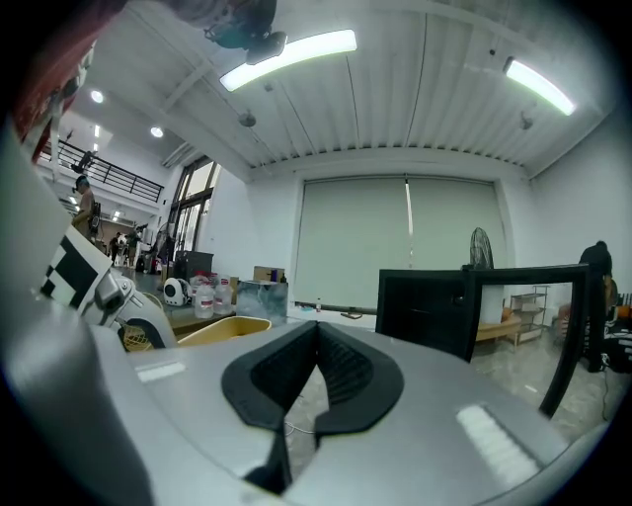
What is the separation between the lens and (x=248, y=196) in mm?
2652

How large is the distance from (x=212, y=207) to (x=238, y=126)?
6.588 feet

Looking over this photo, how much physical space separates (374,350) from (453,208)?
2.803m

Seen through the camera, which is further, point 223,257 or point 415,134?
point 223,257

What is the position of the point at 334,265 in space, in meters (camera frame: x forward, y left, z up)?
(2.213, -0.252, -0.244)

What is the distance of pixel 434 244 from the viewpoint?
184.1cm

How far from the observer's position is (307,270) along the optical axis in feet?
7.578

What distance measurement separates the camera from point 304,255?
2.355 meters

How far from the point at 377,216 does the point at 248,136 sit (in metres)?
2.330

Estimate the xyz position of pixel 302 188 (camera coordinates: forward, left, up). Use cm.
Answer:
(249.5, 26.1, 107.1)

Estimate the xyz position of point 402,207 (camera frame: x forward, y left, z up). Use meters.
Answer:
(2.040, -1.291, 0.641)

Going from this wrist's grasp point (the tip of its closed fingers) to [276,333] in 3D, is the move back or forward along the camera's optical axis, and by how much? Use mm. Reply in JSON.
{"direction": "back", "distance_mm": 20}

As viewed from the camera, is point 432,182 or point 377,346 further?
point 432,182

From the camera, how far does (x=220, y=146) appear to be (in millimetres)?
1862

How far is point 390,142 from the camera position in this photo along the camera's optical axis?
180.3cm

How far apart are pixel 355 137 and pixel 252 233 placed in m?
2.277

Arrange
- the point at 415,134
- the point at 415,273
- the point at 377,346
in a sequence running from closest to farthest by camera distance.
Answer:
the point at 377,346 → the point at 415,273 → the point at 415,134

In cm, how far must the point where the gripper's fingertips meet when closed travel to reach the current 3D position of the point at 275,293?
182.4

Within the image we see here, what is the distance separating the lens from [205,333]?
0.172 metres

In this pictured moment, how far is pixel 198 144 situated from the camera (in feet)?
5.040

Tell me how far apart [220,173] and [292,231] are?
8.667ft

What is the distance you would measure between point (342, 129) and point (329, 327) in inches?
94.08

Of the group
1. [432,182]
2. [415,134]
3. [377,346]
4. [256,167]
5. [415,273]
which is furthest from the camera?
[256,167]

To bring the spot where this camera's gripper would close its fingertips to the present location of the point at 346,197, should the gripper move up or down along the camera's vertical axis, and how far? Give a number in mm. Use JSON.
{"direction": "up", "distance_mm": 891}

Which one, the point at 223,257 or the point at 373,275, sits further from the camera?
the point at 223,257

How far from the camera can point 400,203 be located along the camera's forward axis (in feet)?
6.738

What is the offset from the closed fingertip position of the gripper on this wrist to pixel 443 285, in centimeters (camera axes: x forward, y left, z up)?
(33.3, -46.9, -7.9)
